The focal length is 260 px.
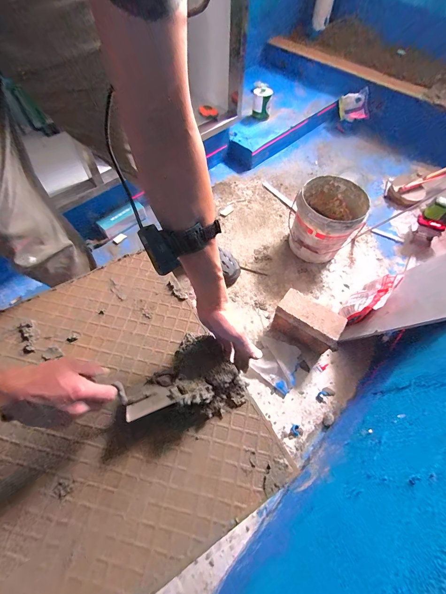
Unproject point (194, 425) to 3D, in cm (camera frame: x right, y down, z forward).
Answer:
(-4.9, 22.4, 45.6)

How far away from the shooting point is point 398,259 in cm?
108.5

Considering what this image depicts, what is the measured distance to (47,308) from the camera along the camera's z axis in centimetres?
56.4

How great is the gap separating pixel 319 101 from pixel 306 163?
451mm

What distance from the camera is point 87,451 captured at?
17.20 inches

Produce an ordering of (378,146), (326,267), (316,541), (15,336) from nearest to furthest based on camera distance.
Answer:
1. (316,541)
2. (15,336)
3. (326,267)
4. (378,146)

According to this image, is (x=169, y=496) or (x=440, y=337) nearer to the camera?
(x=169, y=496)

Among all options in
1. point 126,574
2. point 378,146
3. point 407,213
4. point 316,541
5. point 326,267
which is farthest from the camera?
point 378,146

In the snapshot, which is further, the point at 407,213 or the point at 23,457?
the point at 407,213

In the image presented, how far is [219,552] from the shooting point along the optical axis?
62.7cm

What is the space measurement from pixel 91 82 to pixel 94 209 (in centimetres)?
64.5

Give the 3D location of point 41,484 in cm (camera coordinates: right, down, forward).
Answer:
(-28.7, 29.8, 41.5)

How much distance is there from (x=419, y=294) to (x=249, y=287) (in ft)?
1.740

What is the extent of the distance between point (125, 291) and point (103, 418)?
260 mm

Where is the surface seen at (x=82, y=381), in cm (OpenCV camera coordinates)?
(-19.9, 12.0, 37.2)

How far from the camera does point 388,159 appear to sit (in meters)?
1.394

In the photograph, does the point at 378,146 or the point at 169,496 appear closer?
the point at 169,496

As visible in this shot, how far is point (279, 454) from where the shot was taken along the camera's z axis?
0.435 metres

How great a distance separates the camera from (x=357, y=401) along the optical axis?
0.722 m

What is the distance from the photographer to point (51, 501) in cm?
40.4

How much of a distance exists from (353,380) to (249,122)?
1414 millimetres

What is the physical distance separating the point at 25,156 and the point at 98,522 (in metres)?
0.645

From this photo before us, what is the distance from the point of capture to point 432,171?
4.262ft
